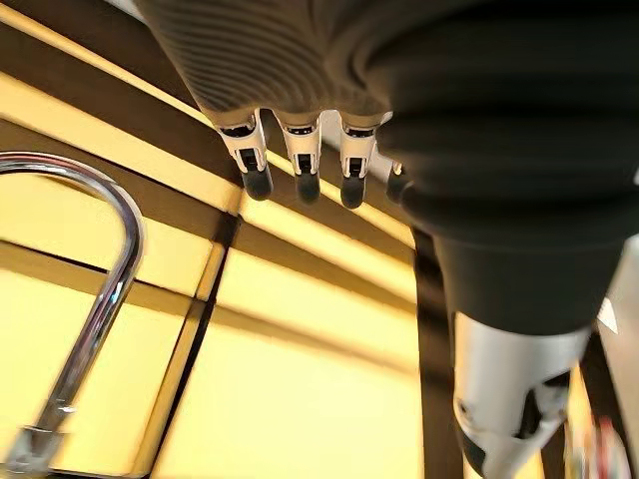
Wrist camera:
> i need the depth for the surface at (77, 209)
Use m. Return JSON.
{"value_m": 0.567}
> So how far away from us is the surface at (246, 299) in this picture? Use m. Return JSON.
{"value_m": 0.707}
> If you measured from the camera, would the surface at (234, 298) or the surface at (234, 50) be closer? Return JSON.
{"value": "surface at (234, 50)"}
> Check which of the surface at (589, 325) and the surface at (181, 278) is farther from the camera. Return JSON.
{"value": "surface at (181, 278)"}
